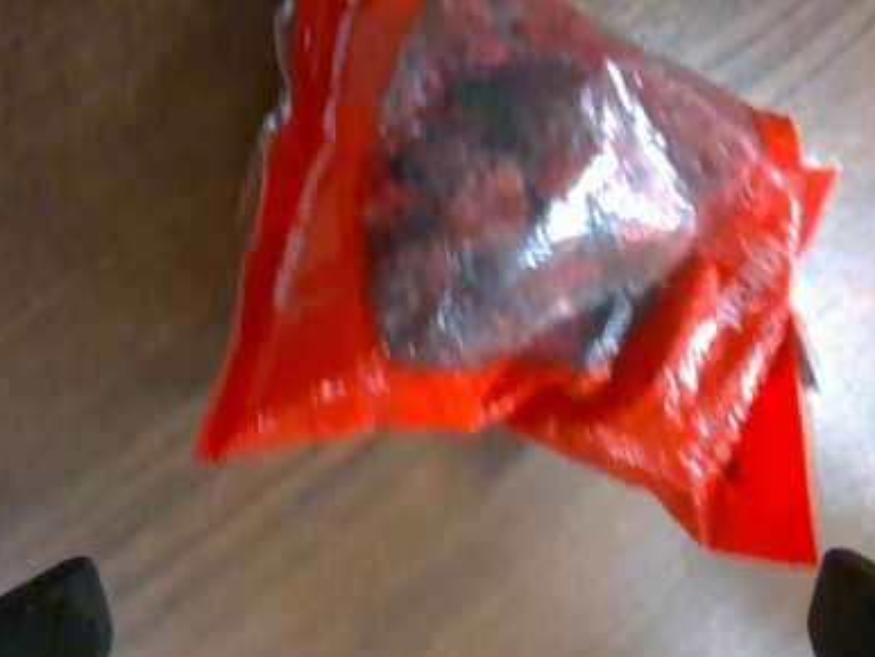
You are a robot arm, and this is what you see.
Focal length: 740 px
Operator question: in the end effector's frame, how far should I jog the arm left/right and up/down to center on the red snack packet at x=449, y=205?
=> To line the gripper up with the red snack packet at x=449, y=205 in its own frame, it should move 0.1 centimetres left and 4.1 centimetres up.
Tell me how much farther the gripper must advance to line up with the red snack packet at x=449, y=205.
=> The forward distance from the fingertips along the gripper's pointing direction to the red snack packet at x=449, y=205 is 3.7 centimetres.
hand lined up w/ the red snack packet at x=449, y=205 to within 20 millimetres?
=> no
